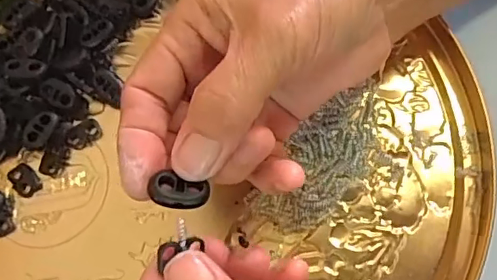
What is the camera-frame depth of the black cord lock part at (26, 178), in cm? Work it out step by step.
Opposite edges: (13, 167), (34, 194)
Actual size across the line of sight ≈ 1.8 cm
Apparent size = √((34 - 13)² + (194 - 167)²) = 34 px
Focal length ≈ 510 px
Depth = focal length · actual size / apparent size = 510 · 1.8 / 34 = 27.0 cm
